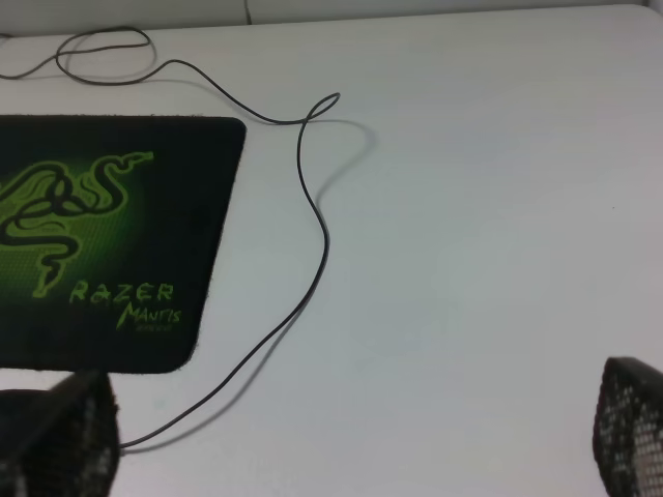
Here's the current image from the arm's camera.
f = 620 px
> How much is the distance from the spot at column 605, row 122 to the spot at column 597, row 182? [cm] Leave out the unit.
7.2
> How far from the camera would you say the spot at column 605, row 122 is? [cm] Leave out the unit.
52.3
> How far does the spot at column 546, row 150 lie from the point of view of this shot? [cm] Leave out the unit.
50.7
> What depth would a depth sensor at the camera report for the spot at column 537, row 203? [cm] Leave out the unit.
47.3
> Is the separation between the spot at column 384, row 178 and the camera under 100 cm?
Yes
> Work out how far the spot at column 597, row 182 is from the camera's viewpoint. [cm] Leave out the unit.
48.1
